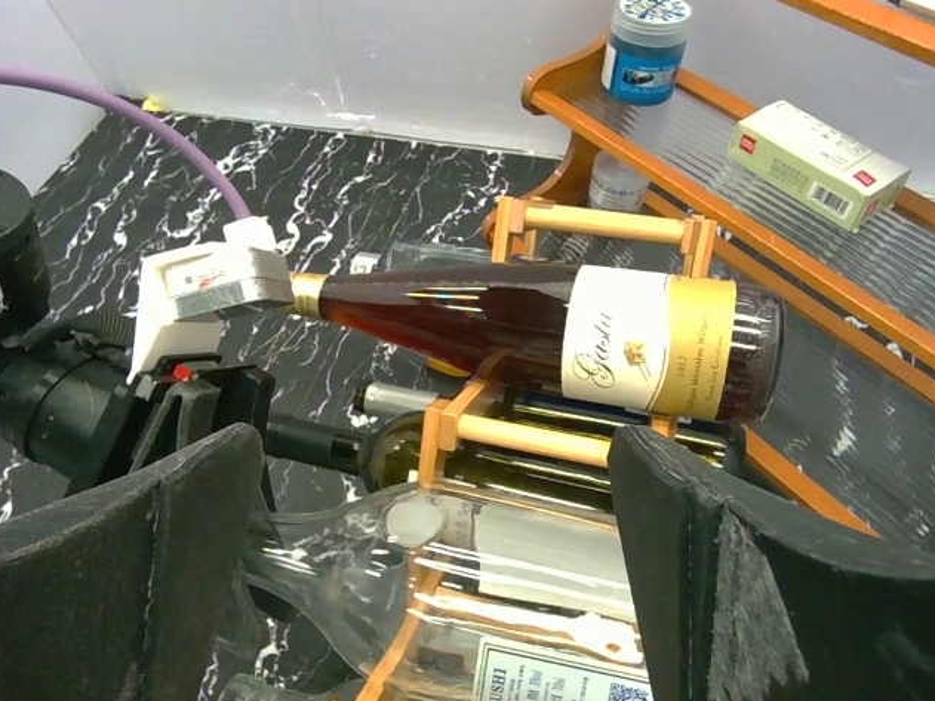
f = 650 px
how much further does the gripper need to advance to be level with the bottle at (x=649, y=341)
a) 38 mm
b) 70 mm
c) 129 mm
d) 21 mm
-> c
how much further does the gripper need to advance to be level with the rack at (x=840, y=274)
a) 52 mm
b) 487 mm
c) 231 mm
d) 109 mm
-> c
does the gripper need to shift left to line up with the rack at (x=840, y=274)
a) No
b) Yes
-> a
what's the side-to-side gap from the fingers to the bottle at (x=649, y=341)
a) 99 mm to the right
b) 99 mm to the left
-> a
